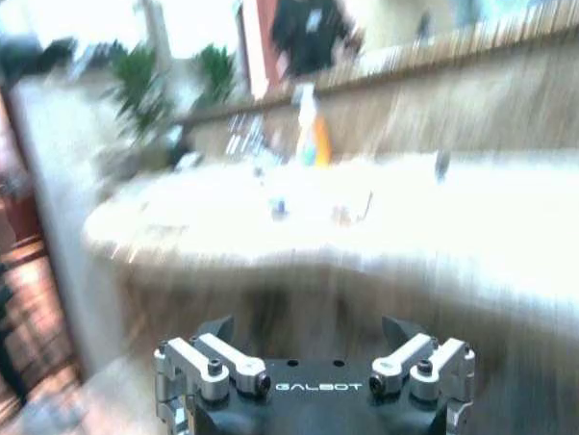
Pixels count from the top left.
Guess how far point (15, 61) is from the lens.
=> 50.2 centimetres.
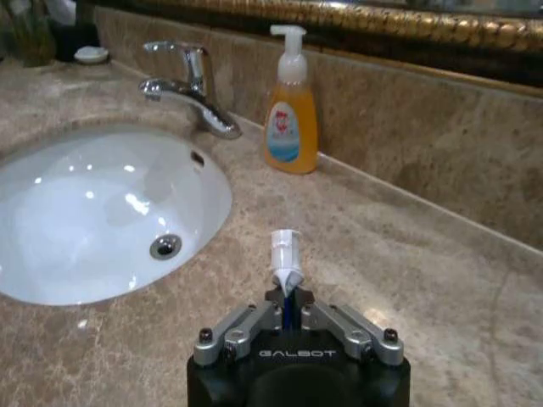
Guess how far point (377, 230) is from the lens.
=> 34.8 centimetres.
